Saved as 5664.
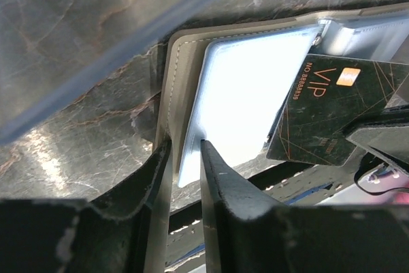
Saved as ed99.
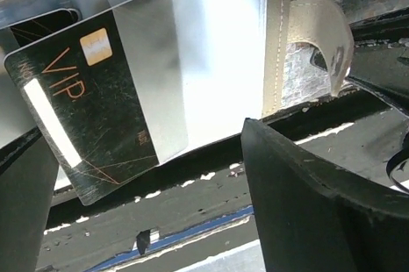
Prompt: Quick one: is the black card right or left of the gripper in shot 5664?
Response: Right

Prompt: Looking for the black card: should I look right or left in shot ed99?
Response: Left

